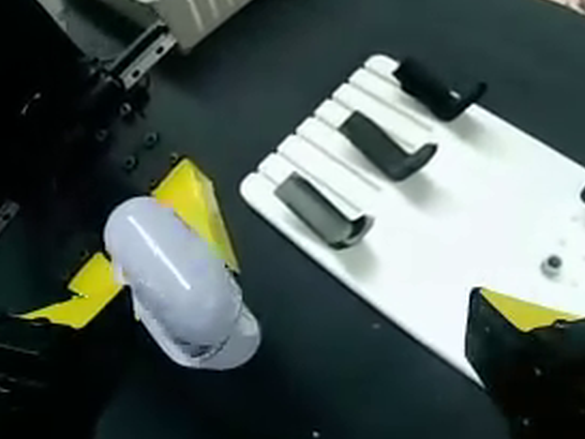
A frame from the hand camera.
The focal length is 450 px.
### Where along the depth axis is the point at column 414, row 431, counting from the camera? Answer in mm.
235

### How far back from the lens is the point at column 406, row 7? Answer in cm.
37.4

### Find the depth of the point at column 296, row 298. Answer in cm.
28.4

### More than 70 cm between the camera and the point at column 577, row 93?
no

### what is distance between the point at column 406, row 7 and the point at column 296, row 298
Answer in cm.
28.0

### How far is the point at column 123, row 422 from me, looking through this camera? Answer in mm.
267

